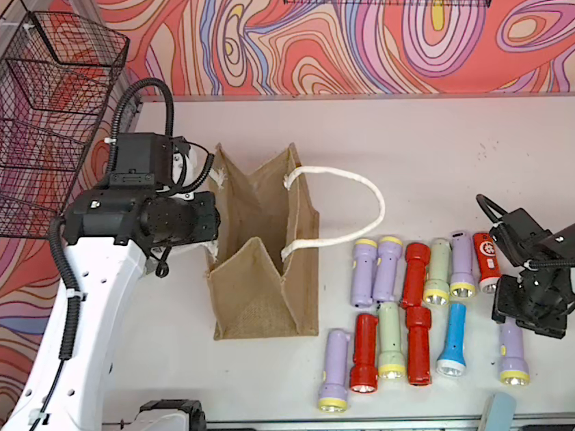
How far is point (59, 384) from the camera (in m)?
0.403
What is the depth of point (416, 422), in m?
0.785
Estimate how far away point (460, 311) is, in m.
0.868
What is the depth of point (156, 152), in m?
0.588
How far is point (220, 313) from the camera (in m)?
0.779
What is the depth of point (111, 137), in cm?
57.4
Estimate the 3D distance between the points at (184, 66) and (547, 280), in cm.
92.7
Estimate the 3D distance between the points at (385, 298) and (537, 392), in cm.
28.4
